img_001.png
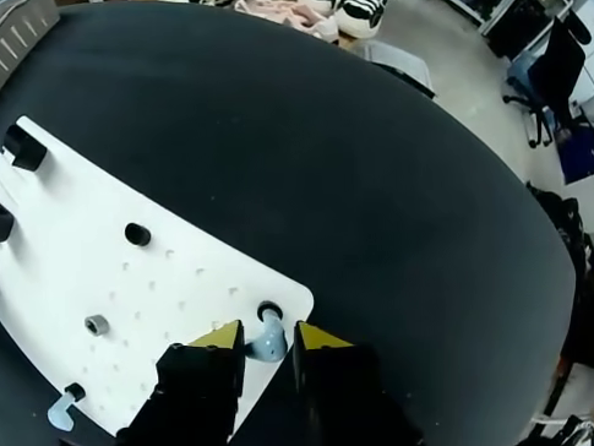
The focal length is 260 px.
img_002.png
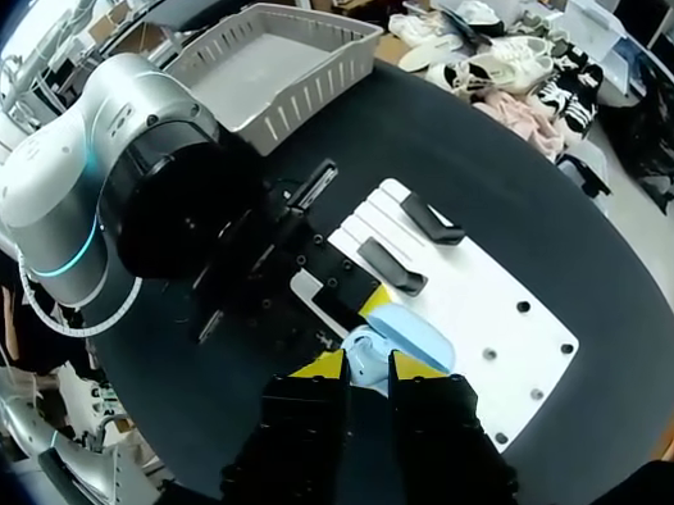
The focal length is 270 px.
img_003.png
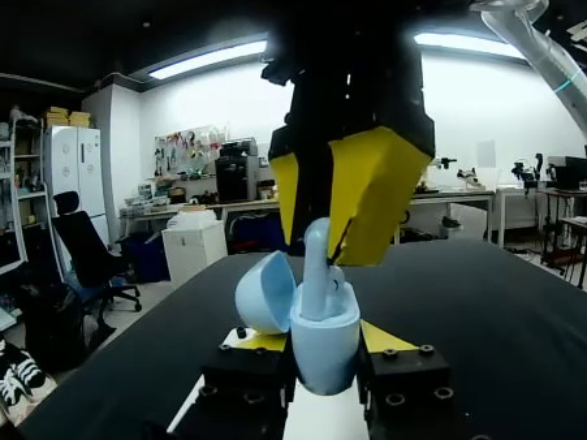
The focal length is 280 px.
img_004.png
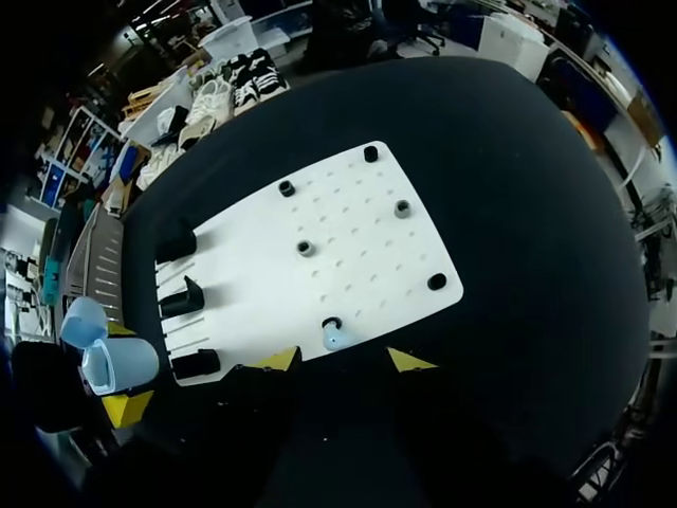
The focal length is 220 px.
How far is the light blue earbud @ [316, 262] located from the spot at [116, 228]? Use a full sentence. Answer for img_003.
The actual distance between the light blue earbud @ [316, 262] and the spot at [116, 228] is close to 3694 millimeters.
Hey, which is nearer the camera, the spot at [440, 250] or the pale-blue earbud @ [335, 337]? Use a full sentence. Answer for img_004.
Checking the spot at [440, 250] against the pale-blue earbud @ [335, 337], the one with less depth is the pale-blue earbud @ [335, 337].
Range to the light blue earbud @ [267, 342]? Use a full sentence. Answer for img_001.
The camera's distance to the light blue earbud @ [267, 342] comes out to 90 millimeters.
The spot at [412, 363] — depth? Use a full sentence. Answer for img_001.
Looking through the camera, the spot at [412, 363] is about 140 millimeters away.
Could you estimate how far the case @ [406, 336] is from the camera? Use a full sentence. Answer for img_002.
As far as I can tell, the case @ [406, 336] is 110 millimeters from the camera.
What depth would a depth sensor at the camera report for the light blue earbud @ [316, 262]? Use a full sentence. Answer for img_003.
The scene depth at the light blue earbud @ [316, 262] is 81 millimeters.
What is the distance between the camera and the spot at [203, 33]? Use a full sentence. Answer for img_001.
The depth of the spot at [203, 33] is 163 millimeters.
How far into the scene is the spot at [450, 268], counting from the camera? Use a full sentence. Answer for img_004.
Along the camera's viewing axis, the spot at [450, 268] is 154 millimeters out.
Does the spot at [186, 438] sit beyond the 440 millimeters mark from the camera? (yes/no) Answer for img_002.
No
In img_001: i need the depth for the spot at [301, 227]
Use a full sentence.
The spot at [301, 227] has a depth from the camera of 145 millimeters.
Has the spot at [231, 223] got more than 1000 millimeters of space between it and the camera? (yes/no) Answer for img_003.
Yes
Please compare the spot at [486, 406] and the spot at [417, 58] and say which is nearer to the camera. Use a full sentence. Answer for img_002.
Looking at the spot at [486, 406] and the spot at [417, 58], the camera sits closer to the spot at [486, 406].
